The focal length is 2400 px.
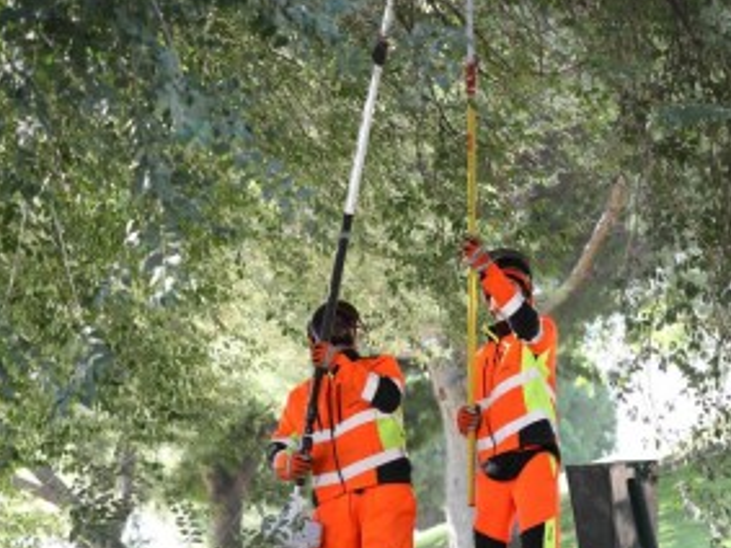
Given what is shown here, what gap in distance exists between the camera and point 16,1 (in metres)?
8.46

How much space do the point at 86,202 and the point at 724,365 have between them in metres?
3.49

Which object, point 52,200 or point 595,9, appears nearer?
point 52,200

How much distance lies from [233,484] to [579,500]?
28.0 m

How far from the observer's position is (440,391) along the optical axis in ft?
105

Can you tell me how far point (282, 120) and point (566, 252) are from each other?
2.66 metres

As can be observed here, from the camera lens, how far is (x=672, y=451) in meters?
13.3

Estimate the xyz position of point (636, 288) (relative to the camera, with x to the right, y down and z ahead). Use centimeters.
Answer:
(148, 8, 1310)

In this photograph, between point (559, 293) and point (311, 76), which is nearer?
point (311, 76)

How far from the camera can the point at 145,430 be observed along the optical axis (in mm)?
13954

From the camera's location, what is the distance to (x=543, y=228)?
14.7m

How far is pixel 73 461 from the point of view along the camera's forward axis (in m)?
13.1

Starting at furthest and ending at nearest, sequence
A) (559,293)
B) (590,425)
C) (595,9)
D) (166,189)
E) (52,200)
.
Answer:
(590,425) > (559,293) > (595,9) > (52,200) > (166,189)

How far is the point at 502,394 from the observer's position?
11684 millimetres

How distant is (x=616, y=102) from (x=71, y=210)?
344 cm

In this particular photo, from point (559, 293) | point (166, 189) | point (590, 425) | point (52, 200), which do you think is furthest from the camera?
point (590, 425)

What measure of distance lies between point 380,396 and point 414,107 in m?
2.20

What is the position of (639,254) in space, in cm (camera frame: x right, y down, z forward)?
(150, -11, 1316)

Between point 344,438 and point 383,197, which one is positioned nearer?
point 344,438

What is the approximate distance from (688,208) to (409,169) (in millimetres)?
2554

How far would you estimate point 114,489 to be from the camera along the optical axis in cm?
1151

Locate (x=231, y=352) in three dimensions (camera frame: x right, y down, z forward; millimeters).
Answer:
(-1380, 810, 24732)

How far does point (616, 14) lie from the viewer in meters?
12.3
